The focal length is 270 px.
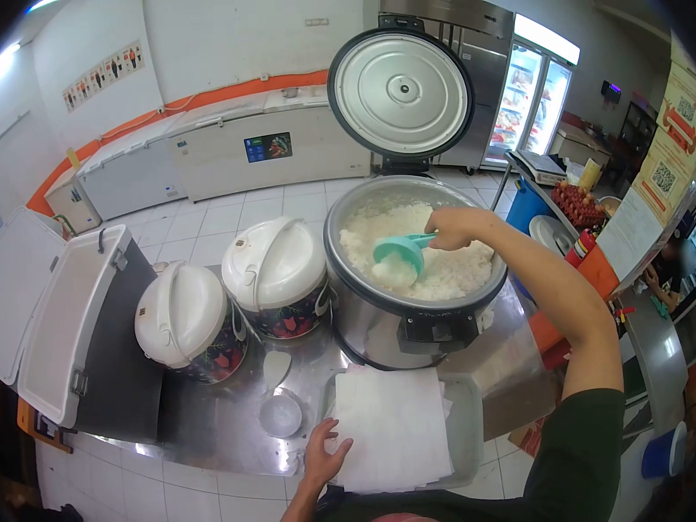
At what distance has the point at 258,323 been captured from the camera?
0.595 m

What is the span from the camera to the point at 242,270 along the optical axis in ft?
1.806

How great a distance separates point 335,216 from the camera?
1.686 feet

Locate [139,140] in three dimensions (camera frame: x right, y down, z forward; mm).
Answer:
(-2253, -1355, 2028)

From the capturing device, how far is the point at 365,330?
58.9cm

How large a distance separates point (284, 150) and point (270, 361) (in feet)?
6.959

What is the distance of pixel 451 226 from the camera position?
0.366 m

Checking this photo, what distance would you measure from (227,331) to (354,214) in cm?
38.4

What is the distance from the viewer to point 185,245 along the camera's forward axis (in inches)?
81.51

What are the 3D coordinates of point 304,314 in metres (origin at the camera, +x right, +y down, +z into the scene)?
(-0.100, 0.123, 0.598)

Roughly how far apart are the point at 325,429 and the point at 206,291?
0.374 metres

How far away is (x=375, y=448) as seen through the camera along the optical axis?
48.9cm

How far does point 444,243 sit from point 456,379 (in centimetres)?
42.5

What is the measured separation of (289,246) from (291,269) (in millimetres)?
53

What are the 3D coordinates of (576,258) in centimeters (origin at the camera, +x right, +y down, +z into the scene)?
(107.6, -3.0, 91.7)

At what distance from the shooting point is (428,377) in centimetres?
60.0

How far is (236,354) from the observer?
1.918 ft
